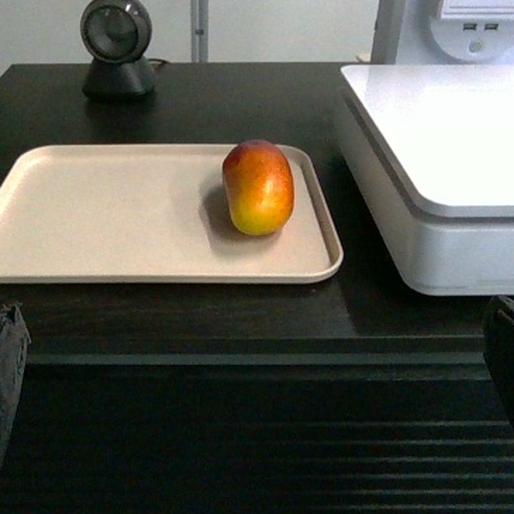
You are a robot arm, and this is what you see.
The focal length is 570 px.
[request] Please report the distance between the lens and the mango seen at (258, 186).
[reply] 467 millimeters, roughly.
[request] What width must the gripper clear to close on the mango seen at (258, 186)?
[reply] I'd estimate 58 millimeters.
